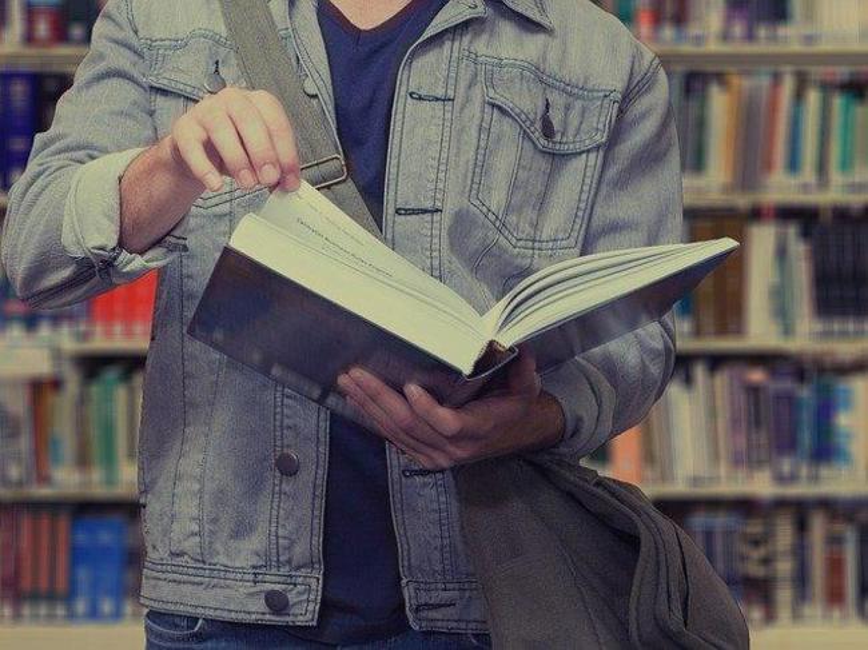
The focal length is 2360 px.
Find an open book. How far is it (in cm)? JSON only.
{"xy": [406, 315], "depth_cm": 180.0}
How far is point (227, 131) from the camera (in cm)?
183.1
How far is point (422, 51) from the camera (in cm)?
215.5
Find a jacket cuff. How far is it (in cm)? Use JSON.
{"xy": [104, 220], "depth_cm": 196.1}
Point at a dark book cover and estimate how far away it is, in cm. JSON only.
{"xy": [353, 339], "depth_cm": 181.7}
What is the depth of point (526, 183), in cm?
217.2
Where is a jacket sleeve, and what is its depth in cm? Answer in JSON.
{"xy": [626, 226], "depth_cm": 220.7}
